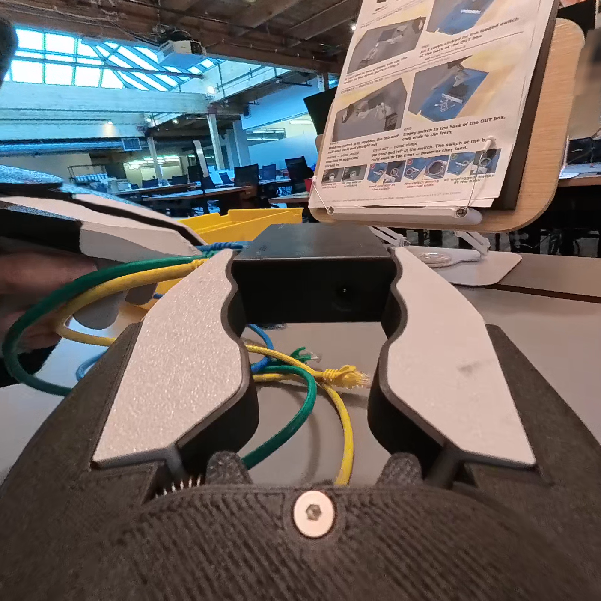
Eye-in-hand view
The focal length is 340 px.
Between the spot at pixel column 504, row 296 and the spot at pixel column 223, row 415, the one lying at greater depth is the spot at pixel column 504, row 296.
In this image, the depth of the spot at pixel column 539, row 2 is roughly 13.6 inches.
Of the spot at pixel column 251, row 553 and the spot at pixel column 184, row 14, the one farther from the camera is the spot at pixel column 184, row 14.
